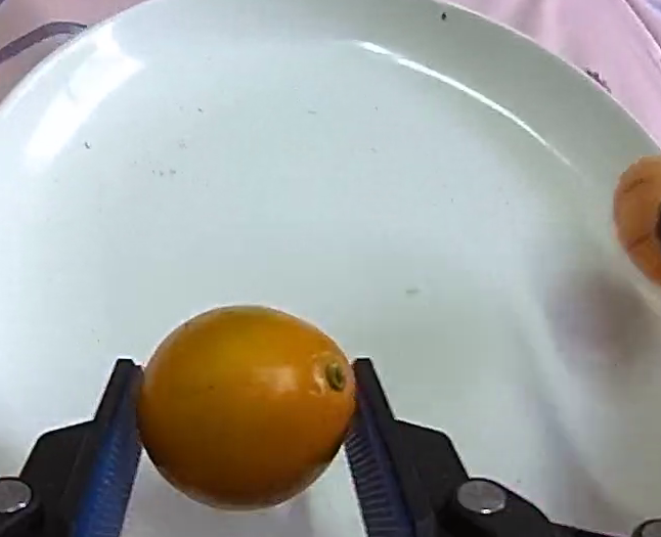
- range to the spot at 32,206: 7.0 in
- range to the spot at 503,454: 7.0 in
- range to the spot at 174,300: 7.3 in
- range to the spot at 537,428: 7.2 in
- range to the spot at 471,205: 9.0 in
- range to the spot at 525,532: 2.9 in
